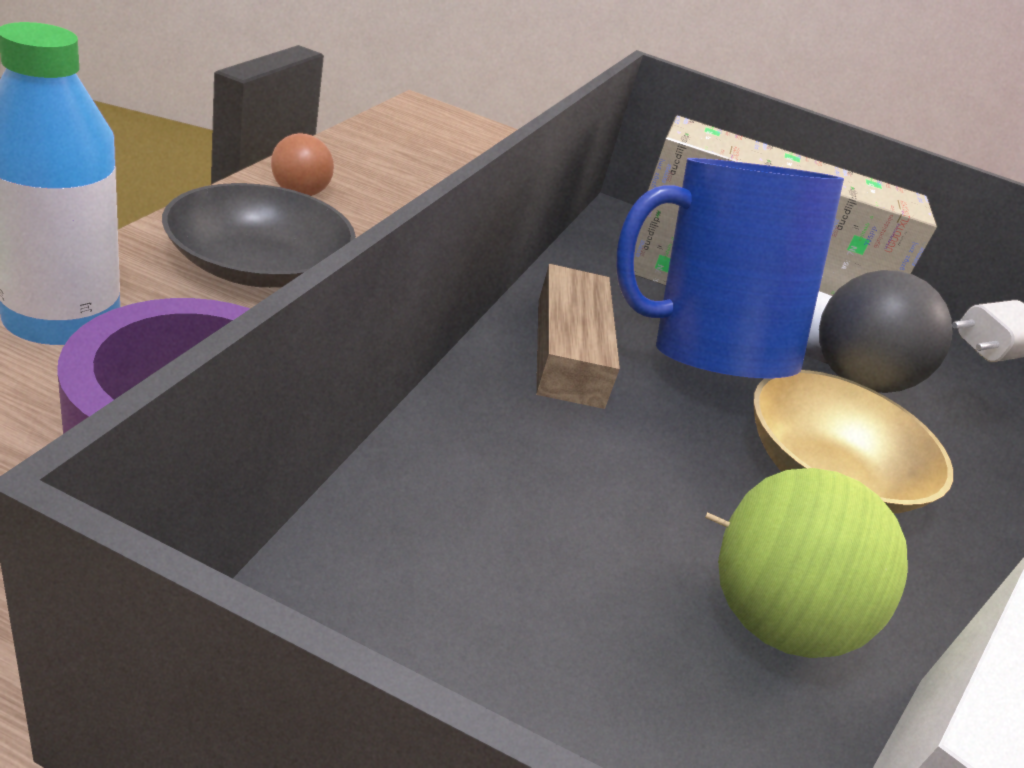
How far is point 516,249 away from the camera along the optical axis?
551 millimetres

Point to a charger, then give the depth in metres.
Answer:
(994,330), 0.499 metres

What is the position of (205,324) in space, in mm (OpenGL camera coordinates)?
(-141, 27, -401)

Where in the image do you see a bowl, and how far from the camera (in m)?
[851, 437], 0.510 m

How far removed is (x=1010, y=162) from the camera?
8.755 ft

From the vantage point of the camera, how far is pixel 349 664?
18.7 cm

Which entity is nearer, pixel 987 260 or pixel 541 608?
pixel 541 608

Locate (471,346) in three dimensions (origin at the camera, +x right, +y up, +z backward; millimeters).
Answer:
(-24, 22, -509)

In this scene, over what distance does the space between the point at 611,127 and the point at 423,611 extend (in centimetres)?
45.1

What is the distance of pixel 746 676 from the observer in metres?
0.360

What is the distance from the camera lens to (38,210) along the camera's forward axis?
1.273ft

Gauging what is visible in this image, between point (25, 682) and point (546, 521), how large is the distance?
8.77 inches

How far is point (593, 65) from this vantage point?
2600mm

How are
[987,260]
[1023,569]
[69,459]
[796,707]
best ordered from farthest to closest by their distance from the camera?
[987,260] → [796,707] → [1023,569] → [69,459]

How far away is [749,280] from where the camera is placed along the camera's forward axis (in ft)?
1.535

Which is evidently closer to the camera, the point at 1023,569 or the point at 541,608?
the point at 1023,569

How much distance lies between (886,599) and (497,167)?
0.884 feet

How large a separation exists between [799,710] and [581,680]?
9.2cm

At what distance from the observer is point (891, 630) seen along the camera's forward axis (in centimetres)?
40.1
